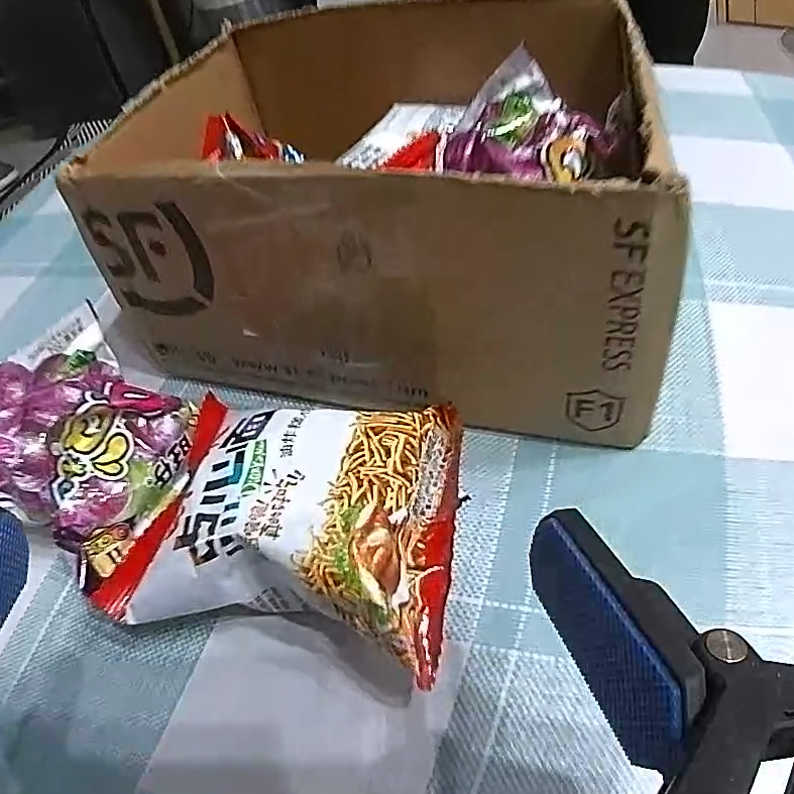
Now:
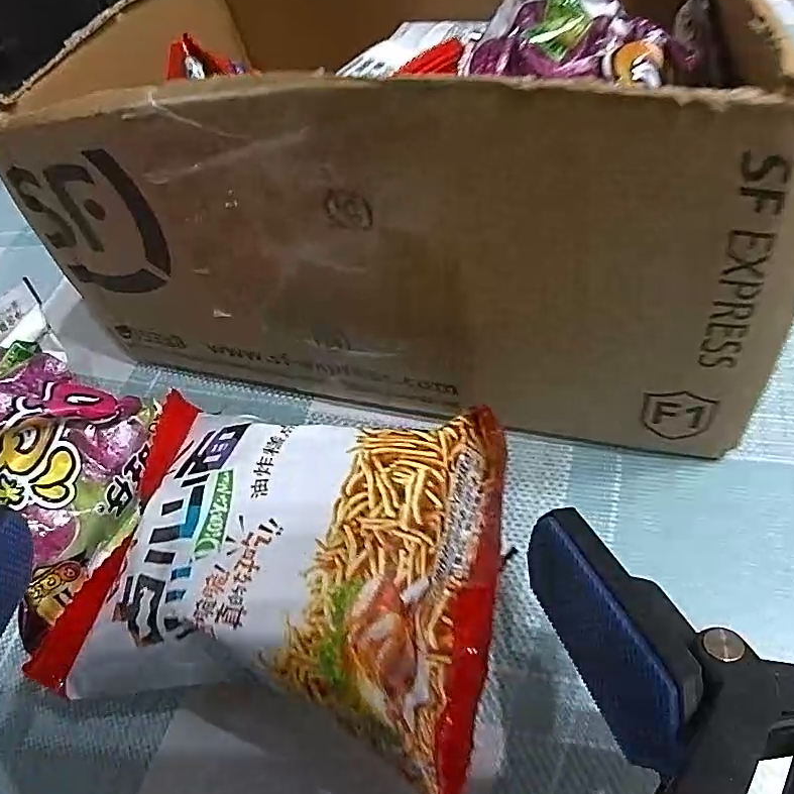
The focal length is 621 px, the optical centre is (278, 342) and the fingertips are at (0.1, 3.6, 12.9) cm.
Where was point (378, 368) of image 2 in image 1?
[368, 377]
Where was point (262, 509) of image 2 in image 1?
[289, 464]
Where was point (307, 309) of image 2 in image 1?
[317, 331]
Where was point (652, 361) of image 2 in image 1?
[569, 368]
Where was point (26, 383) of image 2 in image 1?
[88, 383]
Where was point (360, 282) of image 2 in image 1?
[358, 312]
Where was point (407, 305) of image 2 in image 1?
[392, 329]
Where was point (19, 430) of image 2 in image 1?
[86, 417]
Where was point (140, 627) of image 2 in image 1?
[199, 547]
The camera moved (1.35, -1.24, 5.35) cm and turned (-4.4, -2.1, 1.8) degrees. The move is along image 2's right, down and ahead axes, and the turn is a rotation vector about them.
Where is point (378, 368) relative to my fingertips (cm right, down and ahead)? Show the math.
Same point in image 1: (368, 377)
Lens distortion: small
Corrected for the turn = (368, 377) rotated by (4.4, 2.1, -1.8) degrees = (392, 326)
Shift in y = 326 − 368 = -42 px
Pixels from centre = 326 − 342 = -16 px
Depth = (focal length × move down − pixels from centre × move ahead) ÷ shift = (621 × (-1.24) − (-16) × 5.35) ÷ (-42) = (-770.04 − (-85.6)) ÷ (-42) = -684.44 ÷ (-42) = 16.3 cm
Right of the camera = (x − centre x) × depth ÷ focal length = (378 − 278) × 16.3 ÷ 621 = 2.6 cm
Down from the camera = (y − centre y) × depth ÷ focal length = (368 − 342) × 16.3 ÷ 621 = 0.7 cm
From the fingertips = (right, down, depth) − fingertips = (2.6, 0.7, 16.3) − (0.1, 3.6, 12.9) = (2.5, -2.9, 3.4) cm
If I closed now, would that point be between the fingertips? no
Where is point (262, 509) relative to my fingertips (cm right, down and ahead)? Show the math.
Same point in image 1: (289, 464)
Lens distortion: small
Corrected for the turn = (289, 464) rotated by (4.4, 2.1, -1.8) degrees = (315, 414)
Shift in y = 414 − 509 = -95 px
Pixels from centre = 414 − 342 = 72 px
Depth = (focal length × move down − pixels from centre × move ahead) ÷ shift = (621 × (-1.24) − 72 × 5.35) ÷ (-95) = (-770.04 − 385.2) ÷ (-95) = -1155.24 ÷ (-95) = 12.2 cm
Right of the camera = (x − centre x) × depth ÷ focal length = (262 − 278) × 12.2 ÷ 621 = -0.3 cm
Down from the camera = (y − centre y) × depth ÷ focal length = (509 − 342) × 12.2 ÷ 621 = 3.3 cm
From the fingertips = (right, down, depth) − fingertips = (-0.3, 3.3, 12.2) − (0.1, 3.6, 12.9) = (-0.4, -0.3, -0.7) cm
If I closed now, would that point be between the fingertips? yes
